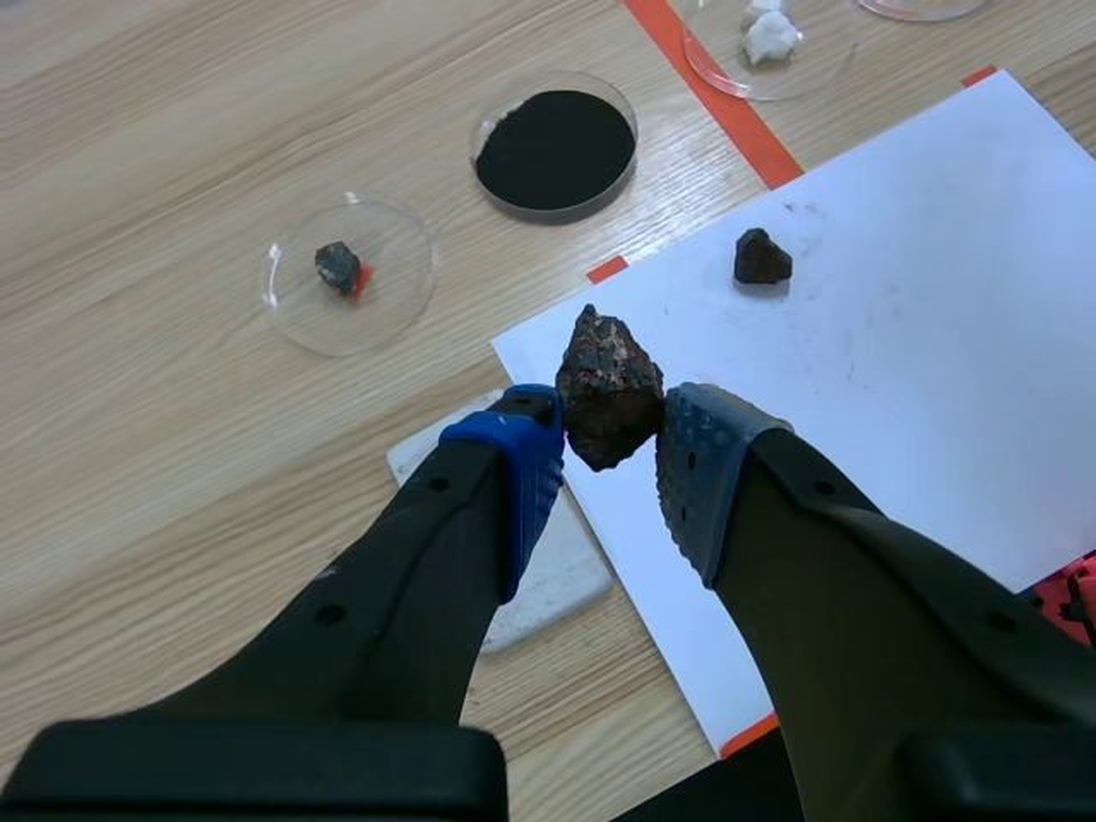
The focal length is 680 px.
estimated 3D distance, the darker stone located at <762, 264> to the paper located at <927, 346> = 8.2 centimetres
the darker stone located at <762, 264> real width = 2.4 centimetres
